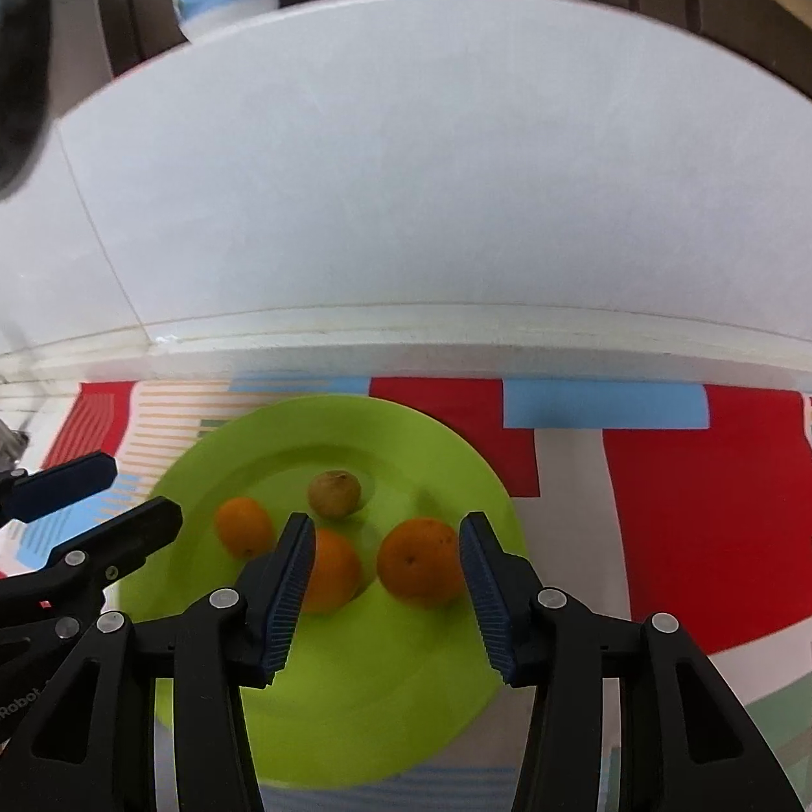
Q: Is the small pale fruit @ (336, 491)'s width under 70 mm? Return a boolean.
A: true
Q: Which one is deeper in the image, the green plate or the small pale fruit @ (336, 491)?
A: the small pale fruit
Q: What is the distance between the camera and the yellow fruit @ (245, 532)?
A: 186 mm
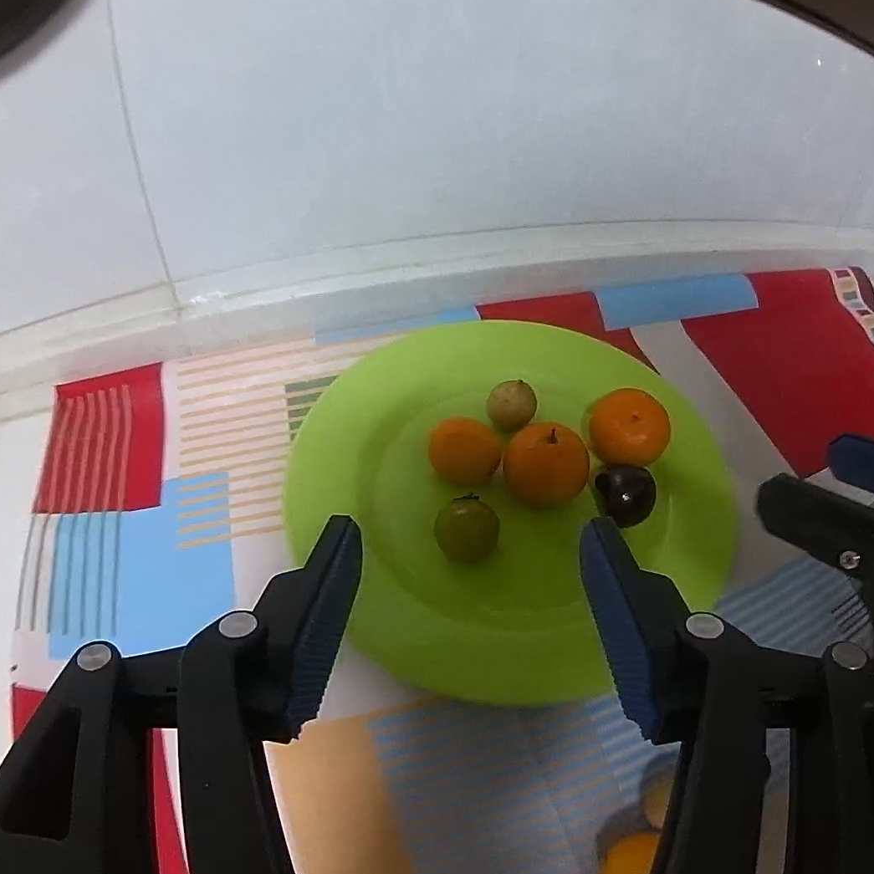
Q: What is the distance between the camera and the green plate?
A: 195 mm
